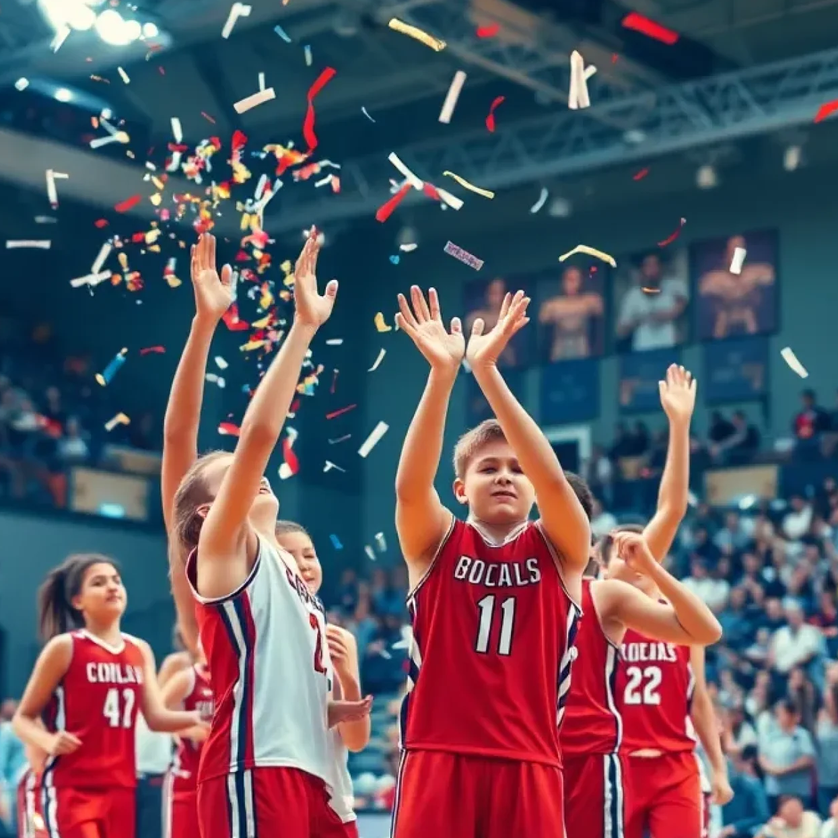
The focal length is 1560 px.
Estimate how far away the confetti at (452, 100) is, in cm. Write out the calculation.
Endpoints: (462, 70), (442, 123)
True span ≈ 28.0 cm
Apparent span = √((462 − 442)² + (123 − 70)²) = 57 px
Depth = focal length × true span ÷ apparent span = 1560 × 28.0 ÷ 57 = 766.3 cm
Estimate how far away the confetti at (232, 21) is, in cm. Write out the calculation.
Endpoints: (250, 5), (221, 36)
True span ≈ 19.5 cm
Apparent span = √((250 − 221)² + (36 − 5)²) = 42 px
Depth = focal length × true span ÷ apparent span = 1560 × 19.5 ÷ 42 = 724.3 cm
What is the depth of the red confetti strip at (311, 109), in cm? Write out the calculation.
Endpoints: (329, 66), (308, 151)
True span ≈ 35.3 cm
Apparent span = √((329 − 308)² + (151 − 66)²) = 88 px
Depth = focal length × true span ÷ apparent span = 1560 × 35.3 ÷ 88 = 625.8 cm
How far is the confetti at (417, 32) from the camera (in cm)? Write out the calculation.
Endpoints: (389, 20), (445, 49)
True span ≈ 29.6 cm
Apparent span = √((445 − 389)² + (49 − 20)²) = 63 px
Depth = focal length × true span ÷ apparent span = 1560 × 29.6 ÷ 63 = 733.0 cm
